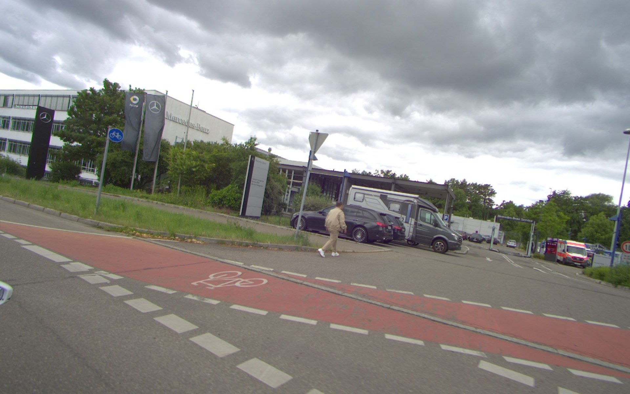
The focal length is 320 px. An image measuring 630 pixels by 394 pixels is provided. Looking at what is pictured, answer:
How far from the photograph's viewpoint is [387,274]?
791 centimetres

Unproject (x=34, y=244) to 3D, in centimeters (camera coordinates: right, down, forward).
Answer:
(-568, 74, 651)

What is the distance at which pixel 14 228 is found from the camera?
7.76 metres

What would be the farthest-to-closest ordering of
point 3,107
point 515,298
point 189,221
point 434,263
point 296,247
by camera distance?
1. point 3,107
2. point 189,221
3. point 434,263
4. point 296,247
5. point 515,298

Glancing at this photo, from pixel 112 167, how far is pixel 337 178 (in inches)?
743

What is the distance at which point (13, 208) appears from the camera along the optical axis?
1079 cm

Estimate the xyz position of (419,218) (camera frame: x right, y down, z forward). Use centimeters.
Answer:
(565, 65, 1770)

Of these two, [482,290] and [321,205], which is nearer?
[482,290]

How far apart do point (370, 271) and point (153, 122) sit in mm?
20261

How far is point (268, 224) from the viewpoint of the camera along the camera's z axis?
1587 centimetres

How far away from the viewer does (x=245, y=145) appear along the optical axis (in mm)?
19013

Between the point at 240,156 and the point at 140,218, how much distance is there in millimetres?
8952

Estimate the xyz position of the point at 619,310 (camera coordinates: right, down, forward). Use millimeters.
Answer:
(6749, 2239, 7199)

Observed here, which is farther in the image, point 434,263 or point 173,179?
point 173,179

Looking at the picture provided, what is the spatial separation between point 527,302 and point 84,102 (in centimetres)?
3725

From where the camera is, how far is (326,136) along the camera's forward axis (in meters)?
10.3

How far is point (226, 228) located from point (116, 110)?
25.0 meters

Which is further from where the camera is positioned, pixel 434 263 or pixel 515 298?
pixel 434 263

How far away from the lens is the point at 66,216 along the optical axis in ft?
33.1

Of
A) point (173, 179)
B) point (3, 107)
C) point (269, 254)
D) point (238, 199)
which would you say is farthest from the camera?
point (3, 107)

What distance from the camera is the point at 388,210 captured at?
728 inches

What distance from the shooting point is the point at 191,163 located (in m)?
18.9

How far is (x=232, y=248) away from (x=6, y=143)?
231 ft
